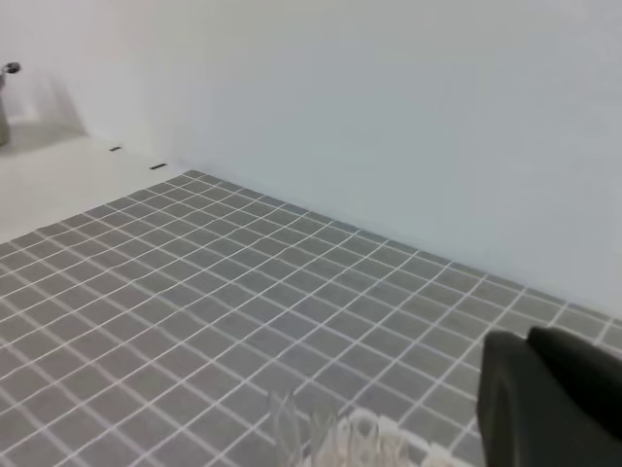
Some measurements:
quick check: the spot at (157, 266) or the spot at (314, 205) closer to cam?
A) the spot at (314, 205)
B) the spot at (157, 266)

B

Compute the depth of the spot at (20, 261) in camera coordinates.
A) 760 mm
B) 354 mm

A

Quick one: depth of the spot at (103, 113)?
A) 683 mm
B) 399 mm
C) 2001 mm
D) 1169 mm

D

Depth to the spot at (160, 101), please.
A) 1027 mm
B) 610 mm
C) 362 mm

A

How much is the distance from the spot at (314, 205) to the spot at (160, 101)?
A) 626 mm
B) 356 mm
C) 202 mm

B

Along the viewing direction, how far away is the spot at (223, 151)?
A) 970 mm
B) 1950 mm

A

